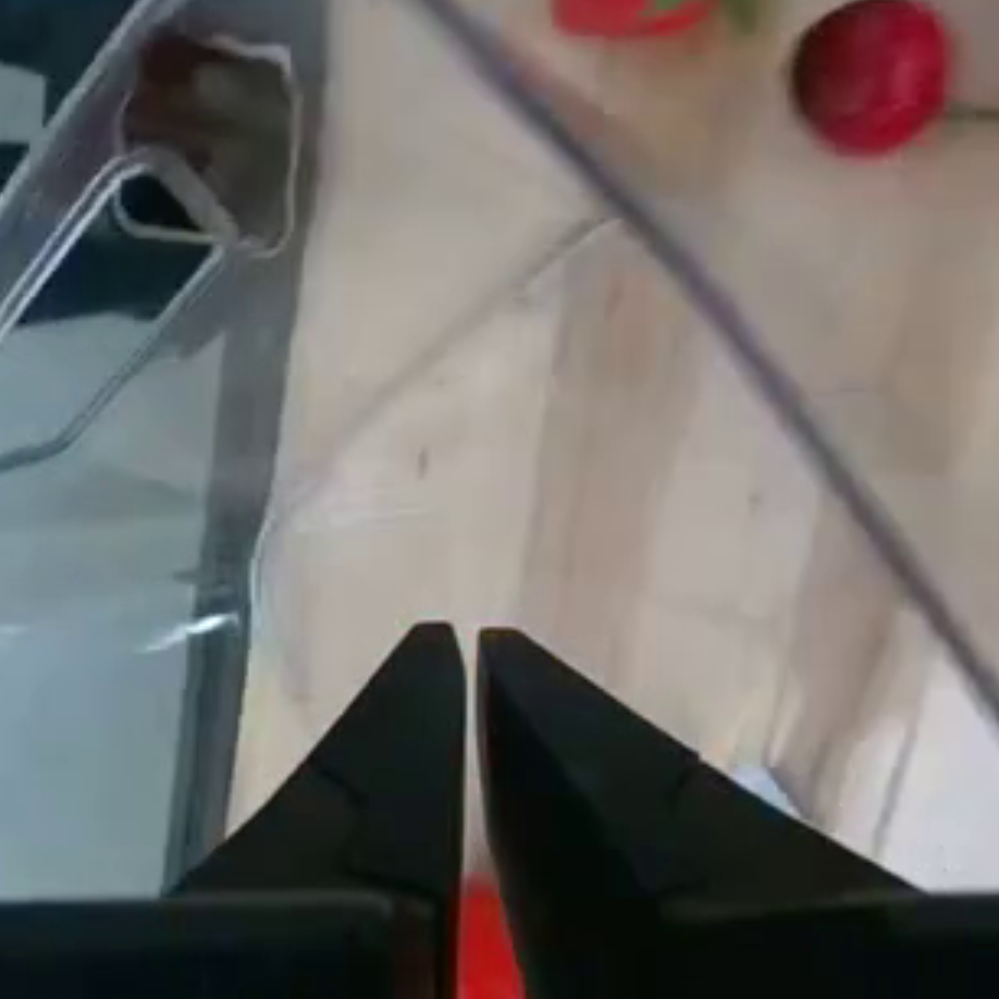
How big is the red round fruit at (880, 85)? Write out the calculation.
Actual size ≈ 2.2 cm
Endpoints: (841, 7), (909, 141)
Apparent size = √((909 − 841)² + (141 − 7)²) = 150 px
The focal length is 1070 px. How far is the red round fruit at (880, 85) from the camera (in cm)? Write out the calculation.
Depth = focal length × actual size / apparent size = 1070 × 2.2 / 150 = 15.7 cm
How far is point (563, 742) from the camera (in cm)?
7.8
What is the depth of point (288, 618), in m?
0.25
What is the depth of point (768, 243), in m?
0.18
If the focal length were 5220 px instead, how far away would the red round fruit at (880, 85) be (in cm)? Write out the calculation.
Depth = focal length × actual size / apparent size = 5220 × 2.2 / 150 = 76.6 cm
